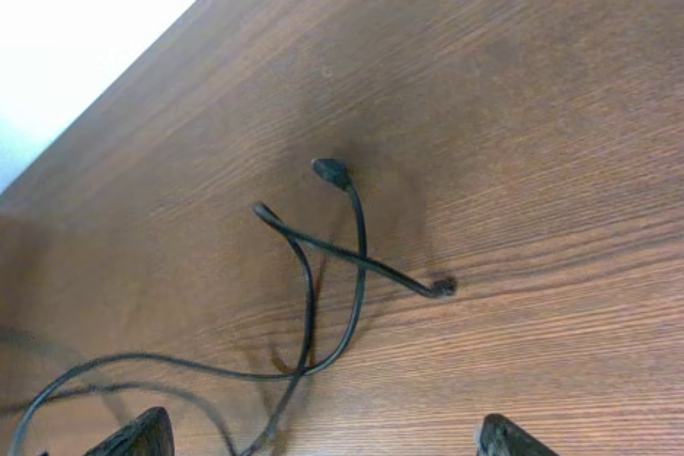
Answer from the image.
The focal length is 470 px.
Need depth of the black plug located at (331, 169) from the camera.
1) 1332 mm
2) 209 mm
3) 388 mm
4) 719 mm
3) 388 mm
